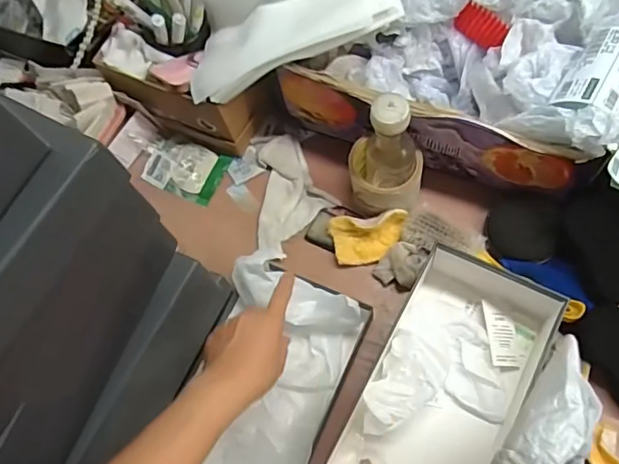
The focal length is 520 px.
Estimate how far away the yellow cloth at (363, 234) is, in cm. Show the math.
Endpoints: (329, 232), (405, 223)
True size ≈ 9.7 cm
Size in pixels = √((405 - 329)² + (232 - 223)²) = 77 px
Distance from the camera = focal length × true size / size in pixels = 520 × 9.7 / 77 = 65.5 cm
